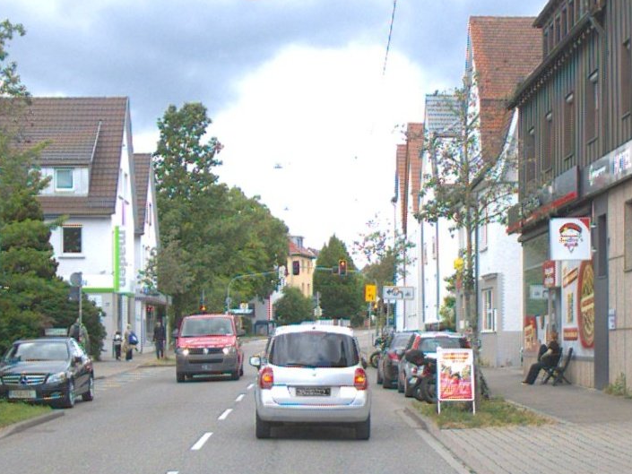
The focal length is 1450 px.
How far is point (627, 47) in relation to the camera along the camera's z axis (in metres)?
29.4

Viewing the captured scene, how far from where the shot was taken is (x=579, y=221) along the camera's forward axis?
32.3 m

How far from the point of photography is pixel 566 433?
67.6ft

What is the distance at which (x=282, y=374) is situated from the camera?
19879mm

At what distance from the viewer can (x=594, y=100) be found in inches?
1309

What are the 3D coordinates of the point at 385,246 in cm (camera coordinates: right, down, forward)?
(278, 38, 5846)

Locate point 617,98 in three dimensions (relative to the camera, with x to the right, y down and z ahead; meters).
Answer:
(6.24, -2.73, 30.05)

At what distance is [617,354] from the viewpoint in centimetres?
3012

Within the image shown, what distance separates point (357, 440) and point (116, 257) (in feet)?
168

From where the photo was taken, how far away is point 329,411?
19.7m

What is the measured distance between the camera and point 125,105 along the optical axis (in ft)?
249

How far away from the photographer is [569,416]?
81.3 ft

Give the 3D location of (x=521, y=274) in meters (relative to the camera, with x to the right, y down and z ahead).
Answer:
(6.96, 1.23, 49.04)

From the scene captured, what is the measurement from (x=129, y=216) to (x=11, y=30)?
5309 centimetres
